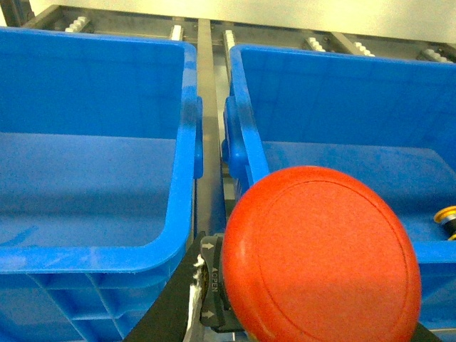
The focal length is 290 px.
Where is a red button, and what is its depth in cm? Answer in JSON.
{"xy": [320, 260], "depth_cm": 5.3}
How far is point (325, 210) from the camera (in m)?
0.065
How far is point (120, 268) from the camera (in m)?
0.146
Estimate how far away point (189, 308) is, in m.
0.065
